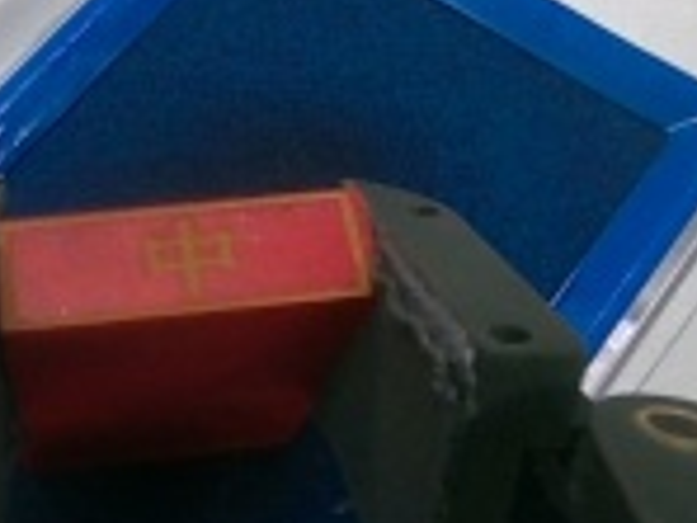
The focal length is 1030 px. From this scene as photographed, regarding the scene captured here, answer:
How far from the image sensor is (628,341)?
14.0cm

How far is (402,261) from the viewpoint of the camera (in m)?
0.088

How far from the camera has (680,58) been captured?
176mm

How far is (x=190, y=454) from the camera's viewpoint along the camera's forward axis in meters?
0.118

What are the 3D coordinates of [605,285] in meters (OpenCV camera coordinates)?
(0.031, 0.003, 0.138)

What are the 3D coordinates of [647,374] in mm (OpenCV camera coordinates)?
(39, 16, 150)

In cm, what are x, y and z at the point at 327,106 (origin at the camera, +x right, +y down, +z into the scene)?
(-0.4, -2.1, 14.5)

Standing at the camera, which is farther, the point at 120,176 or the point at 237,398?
the point at 120,176

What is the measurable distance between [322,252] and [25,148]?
0.208 feet

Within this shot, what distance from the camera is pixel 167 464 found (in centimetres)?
11.8

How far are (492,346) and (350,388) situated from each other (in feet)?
0.070

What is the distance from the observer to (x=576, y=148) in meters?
0.148

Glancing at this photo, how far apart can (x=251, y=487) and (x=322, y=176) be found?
0.143 ft

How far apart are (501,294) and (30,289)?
0.037 m

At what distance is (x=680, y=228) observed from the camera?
0.144 meters

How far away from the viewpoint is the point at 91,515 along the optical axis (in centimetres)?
11.3

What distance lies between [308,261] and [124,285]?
0.051ft

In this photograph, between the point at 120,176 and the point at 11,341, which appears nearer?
the point at 11,341

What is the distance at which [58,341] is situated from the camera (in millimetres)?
80
